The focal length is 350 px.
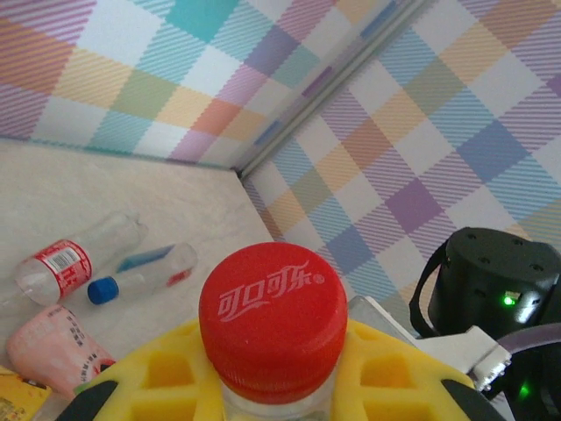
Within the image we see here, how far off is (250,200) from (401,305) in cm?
42.7

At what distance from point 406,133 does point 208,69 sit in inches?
16.82

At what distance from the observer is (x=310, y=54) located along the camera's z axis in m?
0.71

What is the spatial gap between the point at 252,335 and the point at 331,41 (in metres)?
0.75

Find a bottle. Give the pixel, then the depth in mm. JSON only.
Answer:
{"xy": [273, 307], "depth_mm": 65}

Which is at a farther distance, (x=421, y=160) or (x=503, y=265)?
(x=421, y=160)

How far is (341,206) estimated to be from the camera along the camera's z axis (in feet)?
2.68

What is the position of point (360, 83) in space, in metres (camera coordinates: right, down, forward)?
(0.195, -0.293, 0.786)

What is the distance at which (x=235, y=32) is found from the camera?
565 mm

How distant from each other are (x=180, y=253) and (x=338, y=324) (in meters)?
0.49

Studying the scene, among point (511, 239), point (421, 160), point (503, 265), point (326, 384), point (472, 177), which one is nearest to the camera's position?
point (326, 384)

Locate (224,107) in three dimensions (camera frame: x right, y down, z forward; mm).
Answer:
(-104, -214, 708)

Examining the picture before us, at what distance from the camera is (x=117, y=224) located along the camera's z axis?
18.41 inches

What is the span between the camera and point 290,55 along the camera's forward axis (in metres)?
0.68

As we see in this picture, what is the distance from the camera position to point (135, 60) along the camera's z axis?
1.682 ft

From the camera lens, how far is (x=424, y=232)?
71.5 centimetres

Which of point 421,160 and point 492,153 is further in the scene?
point 421,160

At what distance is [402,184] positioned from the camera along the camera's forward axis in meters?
0.74
